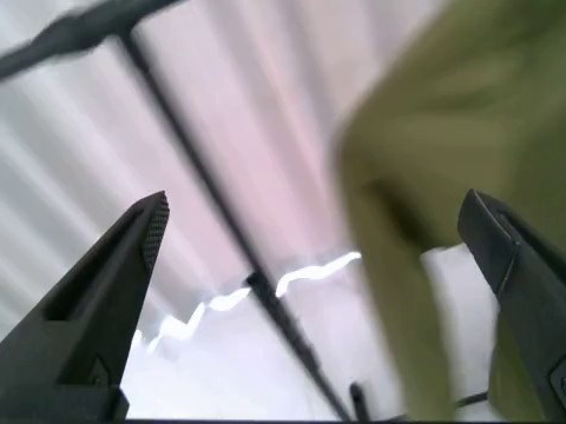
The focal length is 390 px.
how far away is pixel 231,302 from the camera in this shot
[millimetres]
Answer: 1571 millimetres.
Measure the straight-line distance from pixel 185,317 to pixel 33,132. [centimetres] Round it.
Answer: 89 centimetres.
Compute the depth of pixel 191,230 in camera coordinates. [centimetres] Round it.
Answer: 135 centimetres.
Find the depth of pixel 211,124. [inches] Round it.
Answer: 45 inches.
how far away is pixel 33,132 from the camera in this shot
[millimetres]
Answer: 1089 millimetres.
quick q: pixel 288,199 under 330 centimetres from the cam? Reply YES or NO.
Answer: YES.
